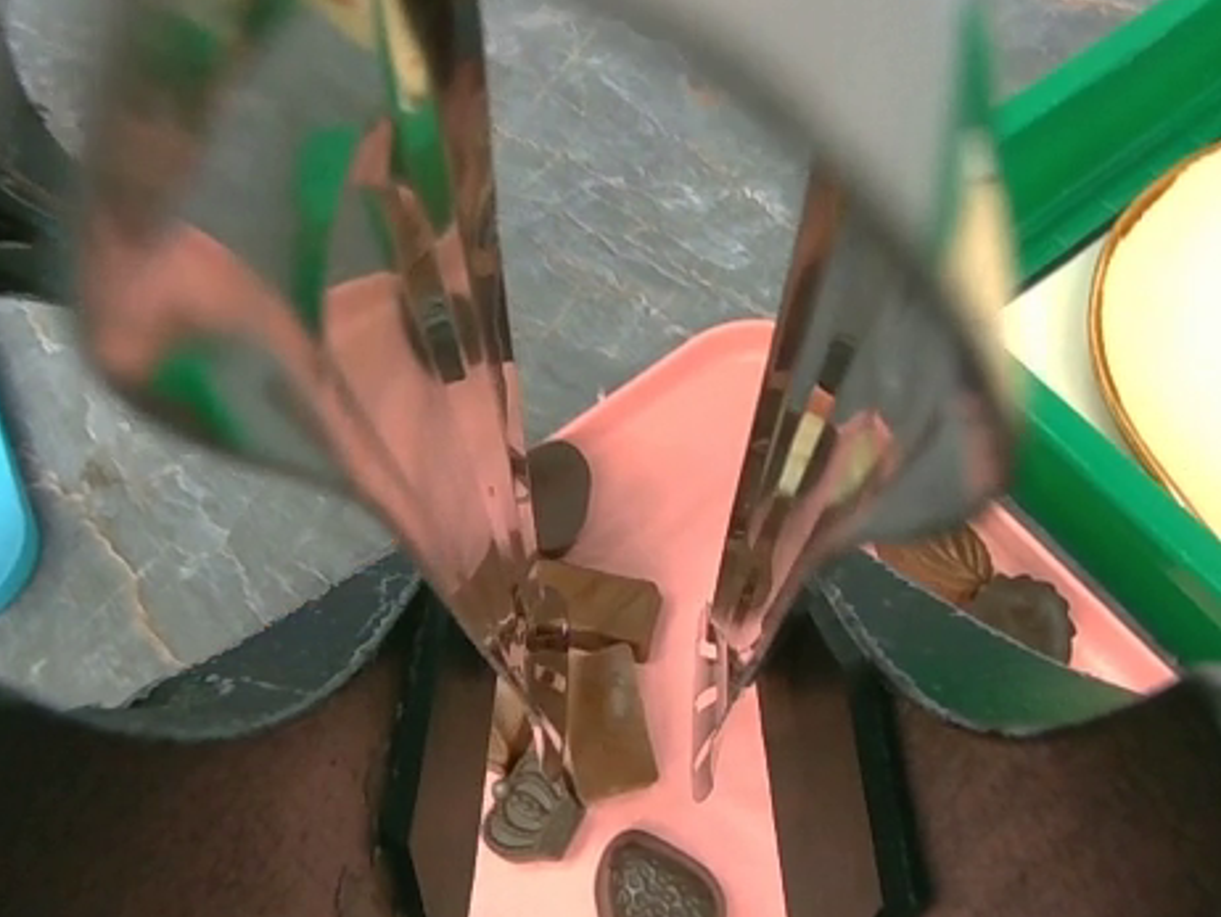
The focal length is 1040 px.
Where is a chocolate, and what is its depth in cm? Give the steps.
Location: (535, 812)
Endpoints: (497, 854), (565, 780)
Apparent span = sqrt((565 - 497)^2 + (854 - 780)^2) = 100 px
Physical span: about 2.3 cm
Depth = focal length * physical span / apparent span = 1040 * 2.3 / 100 = 23.9 cm
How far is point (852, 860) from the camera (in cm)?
7.7
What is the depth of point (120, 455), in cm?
32.6
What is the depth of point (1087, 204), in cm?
35.7
